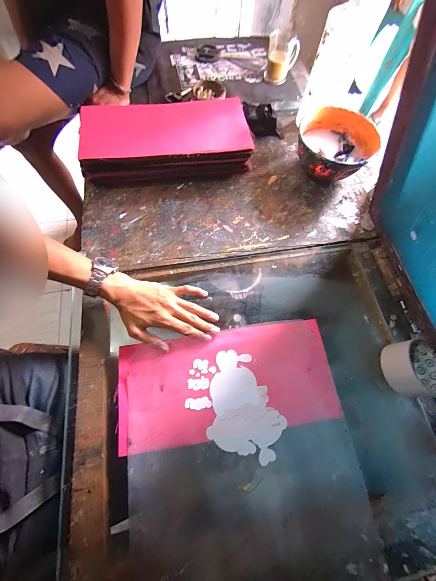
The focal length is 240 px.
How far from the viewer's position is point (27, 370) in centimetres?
38.2

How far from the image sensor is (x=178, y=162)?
0.49m

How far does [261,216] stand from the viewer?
51.1cm

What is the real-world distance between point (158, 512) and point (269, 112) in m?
0.80

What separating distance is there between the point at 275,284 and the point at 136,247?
0.28 meters

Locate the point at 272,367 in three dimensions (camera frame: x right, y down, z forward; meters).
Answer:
(0.092, 0.130, 0.400)

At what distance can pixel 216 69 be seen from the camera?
0.66 m

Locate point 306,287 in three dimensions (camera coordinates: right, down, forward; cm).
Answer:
(16.9, -0.5, 45.8)

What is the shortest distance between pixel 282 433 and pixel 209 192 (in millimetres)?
479

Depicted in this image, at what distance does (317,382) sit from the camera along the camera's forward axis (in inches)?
15.42

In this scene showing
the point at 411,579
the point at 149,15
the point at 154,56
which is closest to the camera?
the point at 411,579

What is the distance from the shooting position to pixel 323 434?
36.7 centimetres

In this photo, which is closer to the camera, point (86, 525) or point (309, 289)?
point (86, 525)

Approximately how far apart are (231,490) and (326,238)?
0.47 metres

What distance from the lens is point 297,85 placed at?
652 mm

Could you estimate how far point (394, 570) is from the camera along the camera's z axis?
310 millimetres

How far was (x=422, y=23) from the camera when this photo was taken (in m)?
0.20

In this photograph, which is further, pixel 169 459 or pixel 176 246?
pixel 176 246

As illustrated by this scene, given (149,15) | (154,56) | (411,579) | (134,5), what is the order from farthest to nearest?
(154,56) → (149,15) → (134,5) → (411,579)

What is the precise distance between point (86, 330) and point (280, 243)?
0.40 meters

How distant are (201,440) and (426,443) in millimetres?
342

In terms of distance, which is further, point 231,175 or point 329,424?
point 231,175

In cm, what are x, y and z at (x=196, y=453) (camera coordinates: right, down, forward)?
(-3.1, 23.9, 34.9)
